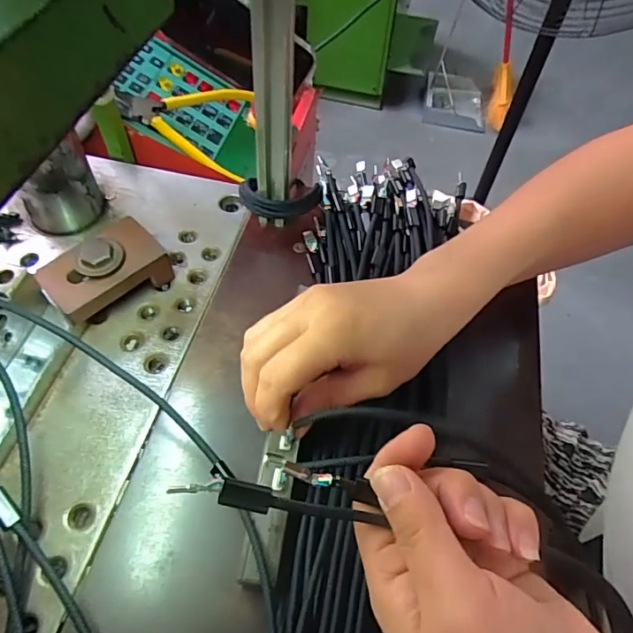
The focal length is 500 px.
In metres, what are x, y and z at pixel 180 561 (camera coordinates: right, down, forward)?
(-0.069, 0.125, 0.253)

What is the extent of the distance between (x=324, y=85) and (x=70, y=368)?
192.9 centimetres

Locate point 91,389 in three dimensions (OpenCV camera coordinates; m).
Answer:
(-0.138, 0.045, 0.305)

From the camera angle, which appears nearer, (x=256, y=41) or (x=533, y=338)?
(x=256, y=41)

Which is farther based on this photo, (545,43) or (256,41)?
(545,43)

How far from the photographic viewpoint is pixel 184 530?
0.26 m

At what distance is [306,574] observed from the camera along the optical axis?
234 mm

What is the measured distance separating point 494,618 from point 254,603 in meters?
0.14

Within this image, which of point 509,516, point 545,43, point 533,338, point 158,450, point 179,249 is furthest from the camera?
point 545,43

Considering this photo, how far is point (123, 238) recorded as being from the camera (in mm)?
335

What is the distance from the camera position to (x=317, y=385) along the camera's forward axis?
26.1 cm

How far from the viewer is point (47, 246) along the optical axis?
1.216 ft

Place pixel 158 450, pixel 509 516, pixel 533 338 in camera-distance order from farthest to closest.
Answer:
pixel 533 338 → pixel 158 450 → pixel 509 516

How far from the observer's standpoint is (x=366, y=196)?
15.53 inches

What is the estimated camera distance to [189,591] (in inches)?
9.67

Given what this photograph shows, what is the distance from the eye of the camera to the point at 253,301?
0.35 metres

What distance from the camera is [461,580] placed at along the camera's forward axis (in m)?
0.16

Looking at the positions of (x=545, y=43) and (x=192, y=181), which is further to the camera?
(x=545, y=43)

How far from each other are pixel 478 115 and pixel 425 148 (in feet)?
0.82

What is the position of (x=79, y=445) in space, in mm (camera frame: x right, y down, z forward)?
(-136, 74, 284)

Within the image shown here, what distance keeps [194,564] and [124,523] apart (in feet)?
0.14

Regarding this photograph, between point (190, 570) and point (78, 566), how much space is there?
2.22 inches

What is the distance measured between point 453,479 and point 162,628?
15.8 cm
